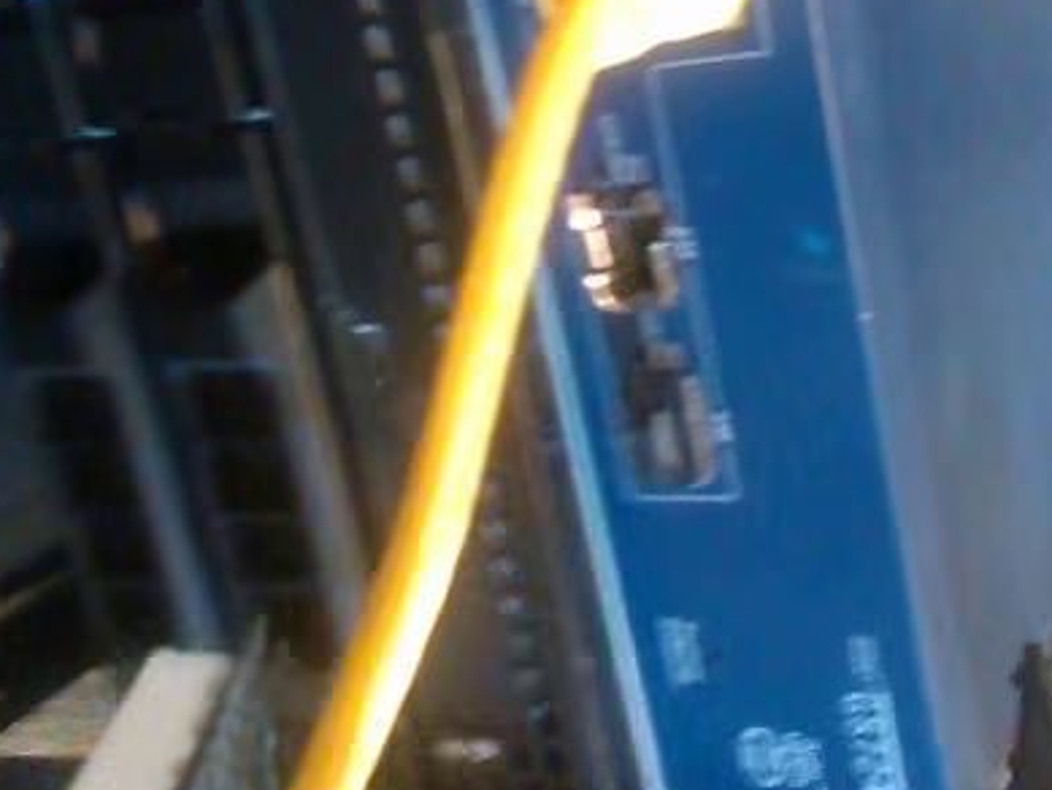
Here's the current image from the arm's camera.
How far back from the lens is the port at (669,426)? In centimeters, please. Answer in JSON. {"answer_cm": 21.8}
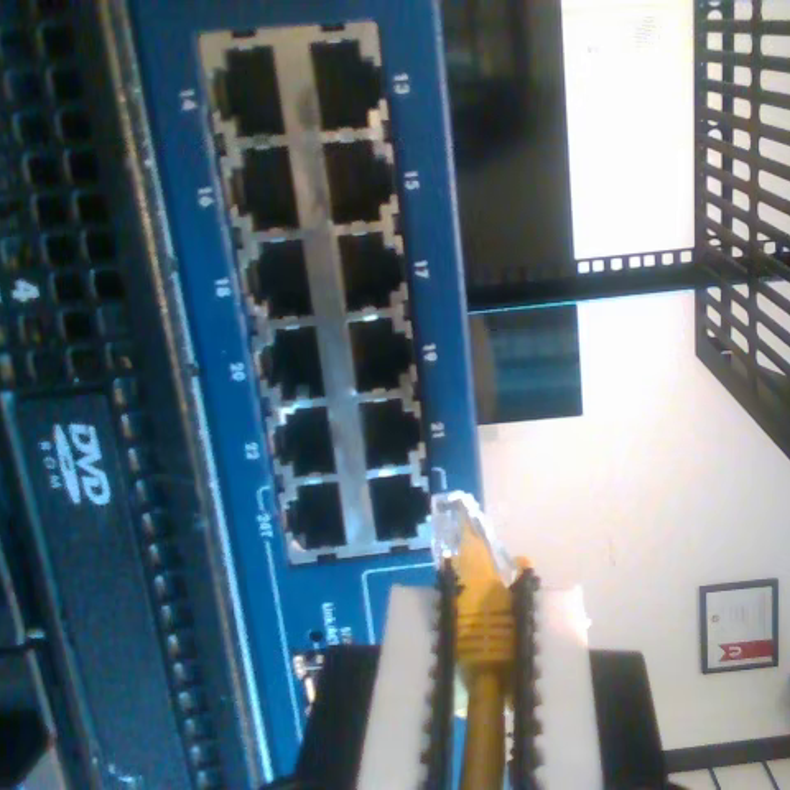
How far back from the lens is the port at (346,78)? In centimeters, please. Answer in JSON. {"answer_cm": 15.1}
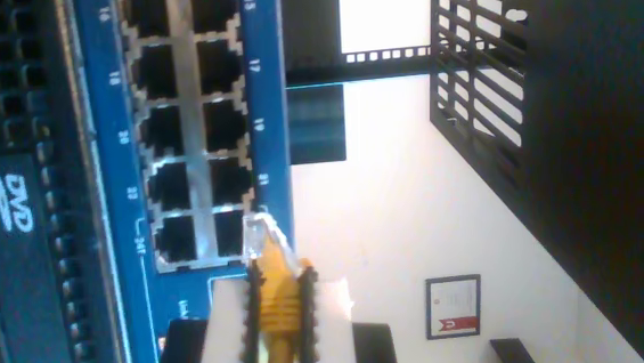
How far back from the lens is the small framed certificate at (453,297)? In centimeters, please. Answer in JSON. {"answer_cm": 382.4}
